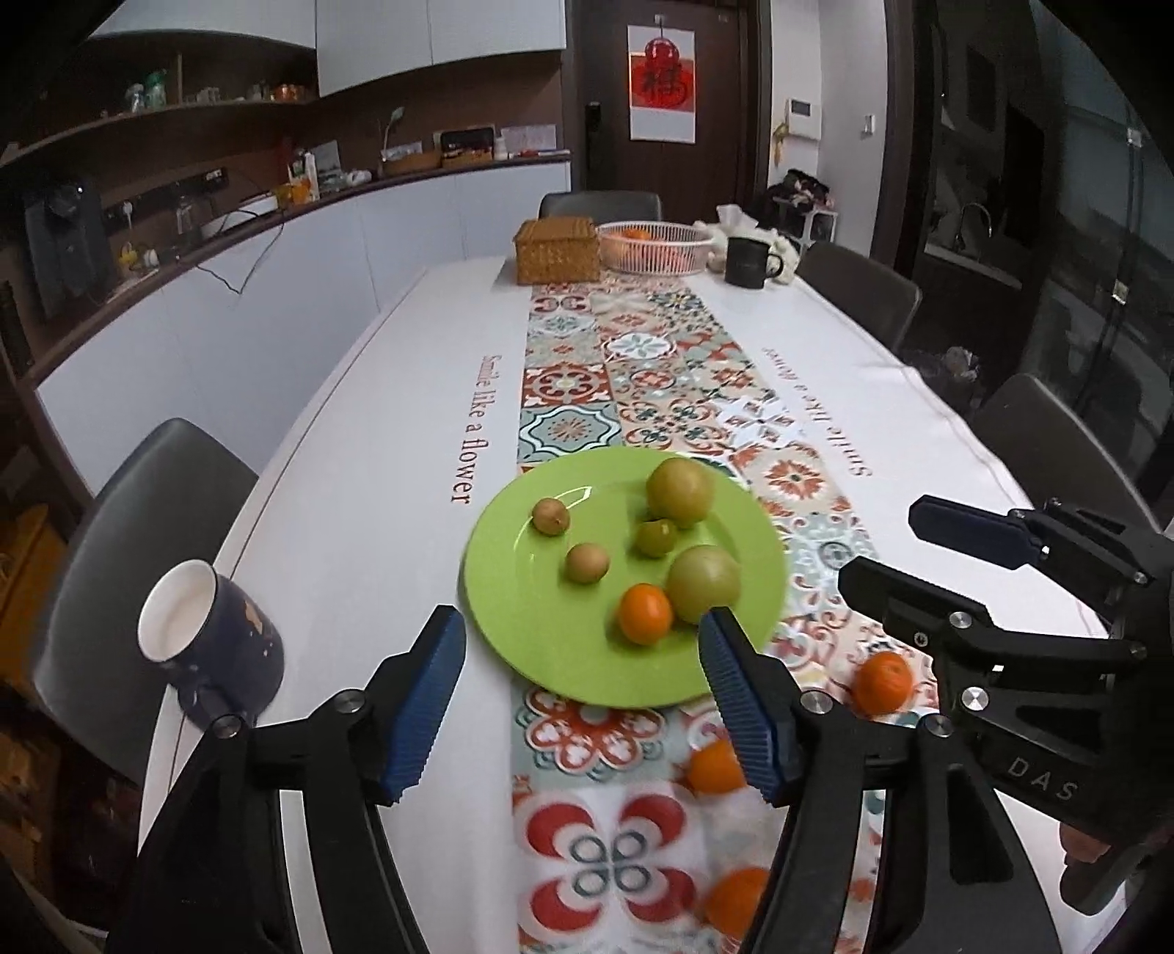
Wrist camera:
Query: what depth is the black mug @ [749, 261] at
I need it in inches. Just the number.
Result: 28.8
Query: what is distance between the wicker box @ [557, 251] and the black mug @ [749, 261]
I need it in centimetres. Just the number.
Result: 36.3
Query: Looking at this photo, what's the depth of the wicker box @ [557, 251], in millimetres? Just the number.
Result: 734
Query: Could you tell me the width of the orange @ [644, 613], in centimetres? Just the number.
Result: 3.4
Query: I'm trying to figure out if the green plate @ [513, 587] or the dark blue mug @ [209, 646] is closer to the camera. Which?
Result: dark blue mug
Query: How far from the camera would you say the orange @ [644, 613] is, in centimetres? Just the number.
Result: 24.9
